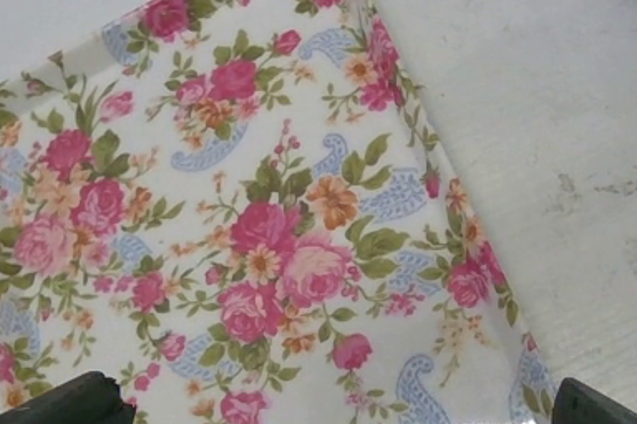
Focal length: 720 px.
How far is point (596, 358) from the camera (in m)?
0.259
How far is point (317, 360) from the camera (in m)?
0.287
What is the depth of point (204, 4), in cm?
35.0
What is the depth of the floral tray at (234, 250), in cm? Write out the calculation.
Real size ≈ 21.6 cm
Edges: (3, 397), (477, 220)
Size in the image = √((477 − 3)² + (397 − 220)²) = 506 px
Depth = focal length × real size ÷ size in the image = 720 × 21.6 ÷ 506 = 30.7 cm
